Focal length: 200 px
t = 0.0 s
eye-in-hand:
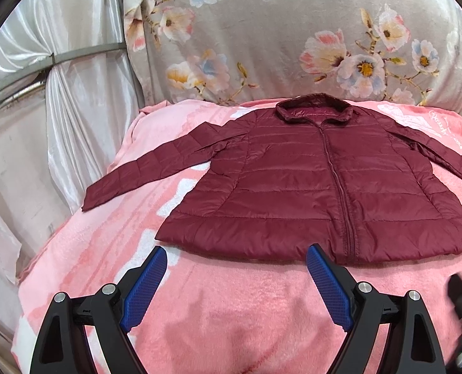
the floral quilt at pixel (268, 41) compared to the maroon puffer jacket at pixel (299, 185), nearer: The maroon puffer jacket
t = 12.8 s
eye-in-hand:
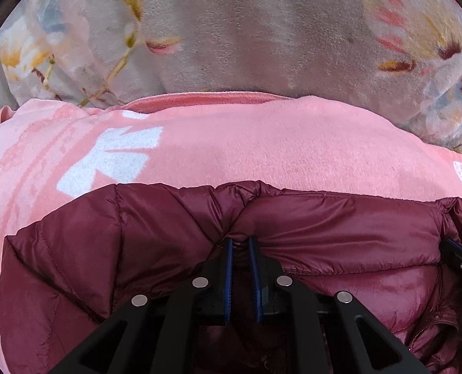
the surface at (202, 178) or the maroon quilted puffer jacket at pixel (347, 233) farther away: The surface at (202, 178)
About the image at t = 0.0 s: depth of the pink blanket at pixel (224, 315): 17cm
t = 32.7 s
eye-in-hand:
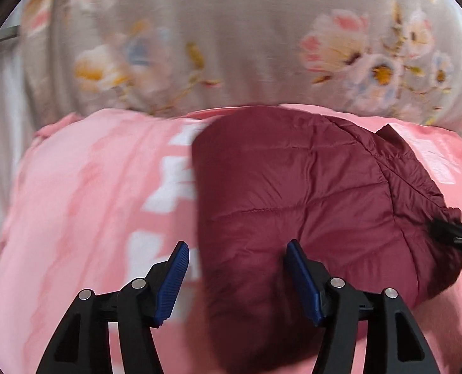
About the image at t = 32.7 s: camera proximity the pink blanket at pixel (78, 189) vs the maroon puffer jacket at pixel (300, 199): The maroon puffer jacket
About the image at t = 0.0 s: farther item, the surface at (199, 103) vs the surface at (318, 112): The surface at (199, 103)
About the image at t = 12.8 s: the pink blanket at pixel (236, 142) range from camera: 16cm
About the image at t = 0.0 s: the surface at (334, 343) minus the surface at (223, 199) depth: -19cm
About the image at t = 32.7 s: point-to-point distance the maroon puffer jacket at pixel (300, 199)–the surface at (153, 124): 36cm
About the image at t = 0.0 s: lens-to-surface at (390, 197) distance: 22cm
